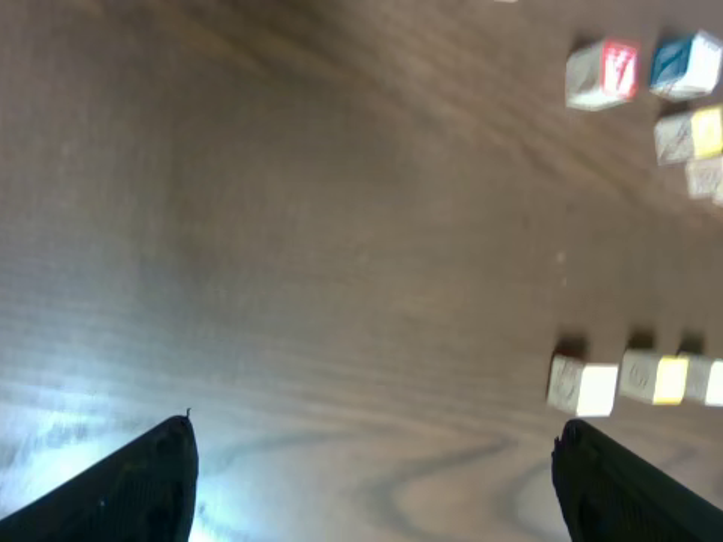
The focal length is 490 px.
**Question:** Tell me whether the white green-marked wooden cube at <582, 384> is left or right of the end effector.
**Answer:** The lateral correction needed for the white green-marked wooden cube at <582, 384> is to the right.

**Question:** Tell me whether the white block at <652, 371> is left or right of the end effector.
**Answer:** The lateral correction needed for the white block at <652, 371> is to the right.

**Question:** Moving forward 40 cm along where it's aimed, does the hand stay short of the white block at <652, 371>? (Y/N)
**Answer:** N

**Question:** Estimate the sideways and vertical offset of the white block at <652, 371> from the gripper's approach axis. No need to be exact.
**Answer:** In the gripper's own frame, pointing the fingers straight at the white block at <652, 371> calls for a shift of 19 cm right and 14 cm down.

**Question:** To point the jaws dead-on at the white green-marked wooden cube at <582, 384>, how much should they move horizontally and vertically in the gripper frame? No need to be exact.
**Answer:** The sideways and vertical offset from the gripper's axis to the white green-marked wooden cube at <582, 384> is 13 cm right and 13 cm down.

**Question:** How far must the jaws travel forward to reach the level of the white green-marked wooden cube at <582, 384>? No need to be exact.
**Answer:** The approach-axis offset between the TCP and the white green-marked wooden cube at <582, 384> is 18 cm.

